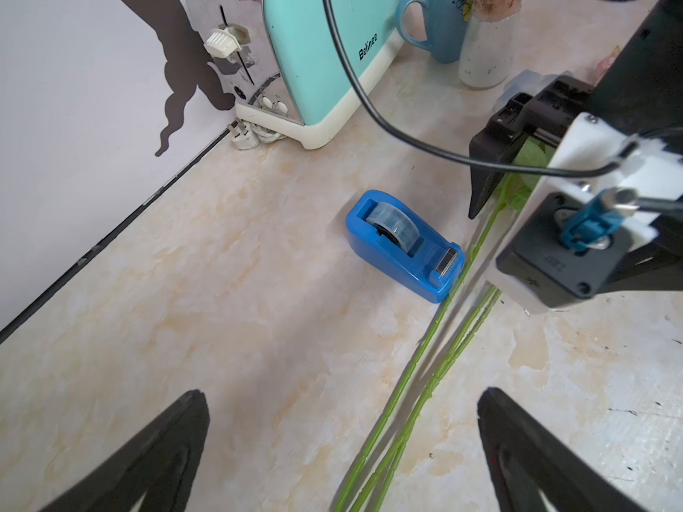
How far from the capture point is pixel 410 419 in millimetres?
250

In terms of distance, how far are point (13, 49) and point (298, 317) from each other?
40.7cm

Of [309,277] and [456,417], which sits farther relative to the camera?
[309,277]

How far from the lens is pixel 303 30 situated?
28.6cm

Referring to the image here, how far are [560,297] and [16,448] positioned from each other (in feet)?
1.761

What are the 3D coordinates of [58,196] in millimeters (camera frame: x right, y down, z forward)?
(-390, -77, 388)

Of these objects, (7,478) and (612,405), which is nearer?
(612,405)

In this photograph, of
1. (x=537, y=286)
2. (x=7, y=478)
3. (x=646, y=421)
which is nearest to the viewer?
(x=537, y=286)

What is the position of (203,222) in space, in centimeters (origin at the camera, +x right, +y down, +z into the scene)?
(-19.2, -4.4, 39.6)

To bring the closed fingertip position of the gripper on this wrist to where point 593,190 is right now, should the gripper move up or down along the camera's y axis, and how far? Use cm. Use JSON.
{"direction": "up", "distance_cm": 7.2}

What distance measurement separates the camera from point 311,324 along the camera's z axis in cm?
30.5

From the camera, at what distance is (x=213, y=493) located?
10.46 inches

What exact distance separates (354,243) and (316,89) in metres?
0.181

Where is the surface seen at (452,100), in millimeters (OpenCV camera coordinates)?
(149, -196, 379)

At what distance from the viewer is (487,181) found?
20.1cm

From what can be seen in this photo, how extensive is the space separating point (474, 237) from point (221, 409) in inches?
12.10

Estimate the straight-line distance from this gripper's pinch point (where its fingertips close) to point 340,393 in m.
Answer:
0.191

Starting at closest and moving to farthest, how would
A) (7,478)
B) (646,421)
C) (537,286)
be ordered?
(537,286), (646,421), (7,478)

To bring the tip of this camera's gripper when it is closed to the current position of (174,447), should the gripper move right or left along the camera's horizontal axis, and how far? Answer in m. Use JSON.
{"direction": "left", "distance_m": 0.046}

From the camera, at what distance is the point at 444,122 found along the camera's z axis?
1.205 feet

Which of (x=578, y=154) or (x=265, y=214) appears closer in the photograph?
(x=578, y=154)

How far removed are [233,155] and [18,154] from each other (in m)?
0.248

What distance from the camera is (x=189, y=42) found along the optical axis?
0.404m

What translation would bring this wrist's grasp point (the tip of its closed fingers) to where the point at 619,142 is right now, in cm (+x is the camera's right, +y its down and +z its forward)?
(13.3, -9.8, 3.8)

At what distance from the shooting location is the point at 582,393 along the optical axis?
233mm

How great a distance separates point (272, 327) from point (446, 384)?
0.589 feet

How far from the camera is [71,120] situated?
0.359 metres
